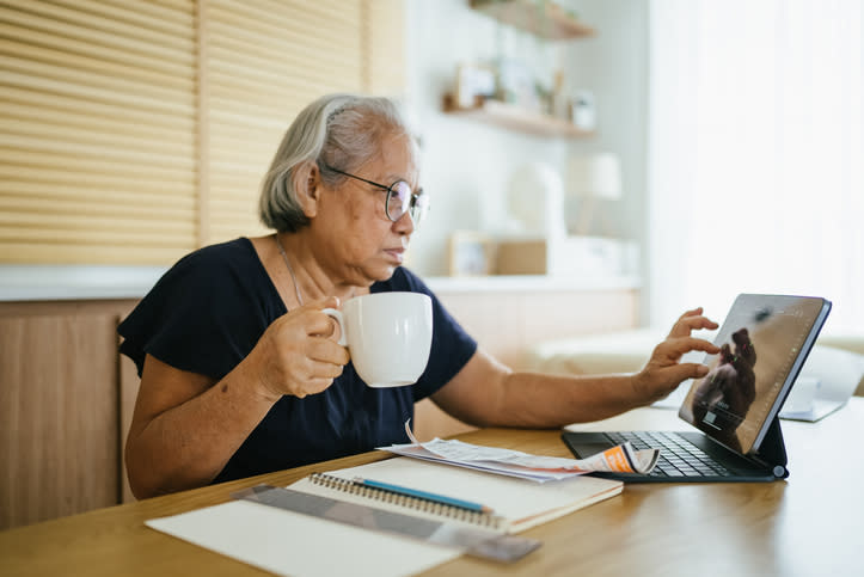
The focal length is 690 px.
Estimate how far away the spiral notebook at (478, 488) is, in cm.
74.8
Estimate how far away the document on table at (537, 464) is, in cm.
82.2
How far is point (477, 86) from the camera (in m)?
3.297
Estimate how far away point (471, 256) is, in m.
3.268
